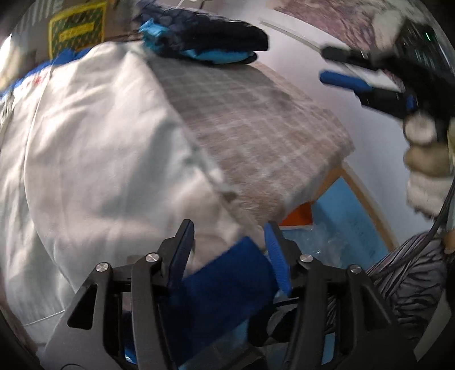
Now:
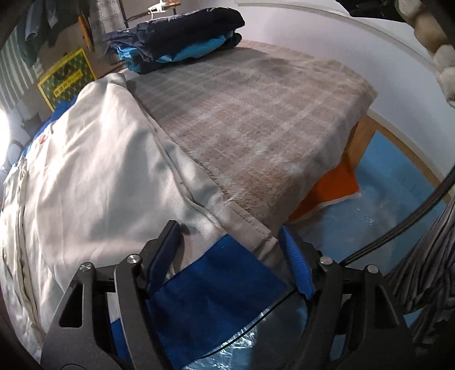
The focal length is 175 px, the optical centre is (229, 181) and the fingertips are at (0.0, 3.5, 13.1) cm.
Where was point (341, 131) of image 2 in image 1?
[321, 175]
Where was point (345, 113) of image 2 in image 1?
[328, 161]
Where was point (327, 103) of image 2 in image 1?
[317, 148]
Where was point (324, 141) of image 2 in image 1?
[310, 180]
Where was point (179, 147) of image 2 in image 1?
[204, 149]
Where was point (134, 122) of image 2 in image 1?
[163, 108]
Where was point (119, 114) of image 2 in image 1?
[144, 92]
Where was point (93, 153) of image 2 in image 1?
[105, 120]
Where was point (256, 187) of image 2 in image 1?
[259, 202]
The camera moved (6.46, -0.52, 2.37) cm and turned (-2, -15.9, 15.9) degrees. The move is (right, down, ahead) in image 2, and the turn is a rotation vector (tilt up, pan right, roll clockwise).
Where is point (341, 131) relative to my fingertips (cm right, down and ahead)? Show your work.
Match in image 1: (321, 175)
Lens distortion: too large to triangulate
Estimated depth: about 19.9 cm
Right of the camera: about 15.4 cm
Down from the camera: about -6.9 cm
Offset = (right, down, depth) - fingertips = (15.4, -6.9, 19.9) - (0.0, 3.5, 13.1) = (15.4, -10.4, 6.8) cm
Between the fingers? no
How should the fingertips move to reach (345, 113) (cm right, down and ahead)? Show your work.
Match in image 1: (328, 161)
Lens distortion: too large to triangulate
Estimated depth: about 20.9 cm
Right of the camera: about 17.7 cm
Down from the camera: about -10.3 cm
Offset = (right, down, depth) - fingertips = (17.7, -10.3, 20.9) - (0.0, 3.5, 13.1) = (17.7, -13.8, 7.8) cm
Between the fingers? no
